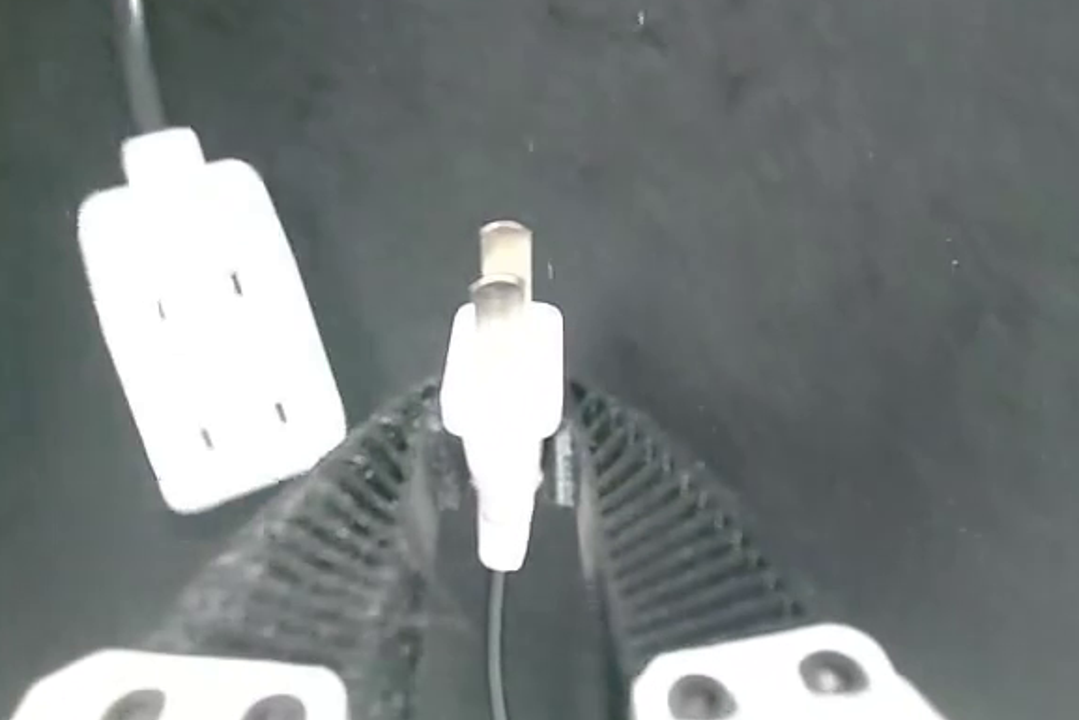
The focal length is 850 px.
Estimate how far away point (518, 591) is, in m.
0.169
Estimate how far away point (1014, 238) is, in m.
0.191
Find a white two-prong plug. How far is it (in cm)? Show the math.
Pixel: (500, 382)
Opposite edges: (441, 385), (561, 405)
Apparent span = sqrt((561 - 441)^2 + (405 - 385)^2) = 122 px
Real span ≈ 1.7 cm
Distance = focal length * real span / apparent span = 850 * 1.7 / 122 = 11.8 cm
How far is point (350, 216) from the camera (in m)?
0.159
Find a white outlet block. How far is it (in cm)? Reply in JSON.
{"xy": [208, 343], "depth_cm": 14.9}
